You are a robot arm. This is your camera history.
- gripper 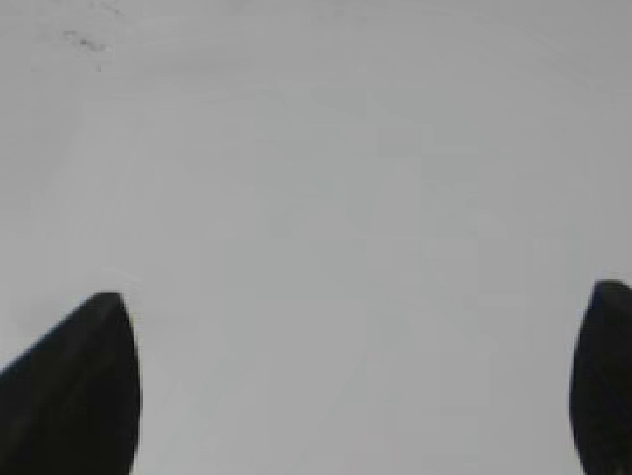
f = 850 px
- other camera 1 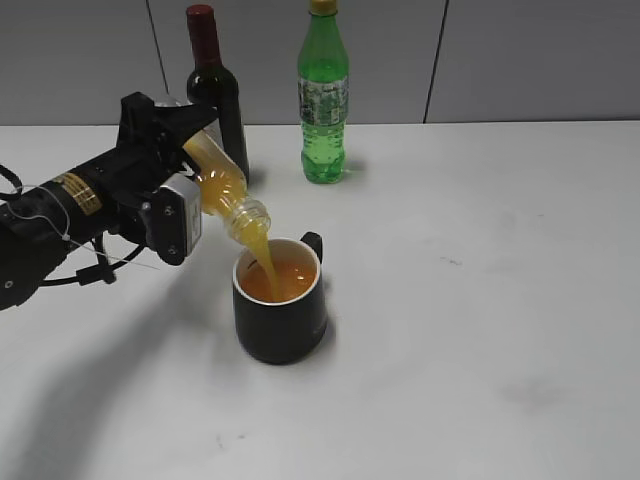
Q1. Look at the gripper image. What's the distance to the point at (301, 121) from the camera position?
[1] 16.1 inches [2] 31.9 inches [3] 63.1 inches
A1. 1

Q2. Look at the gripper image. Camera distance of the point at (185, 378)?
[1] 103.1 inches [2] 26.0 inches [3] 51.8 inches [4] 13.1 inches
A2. 4

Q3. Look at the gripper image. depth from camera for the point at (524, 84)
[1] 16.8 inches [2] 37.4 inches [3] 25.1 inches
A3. 1

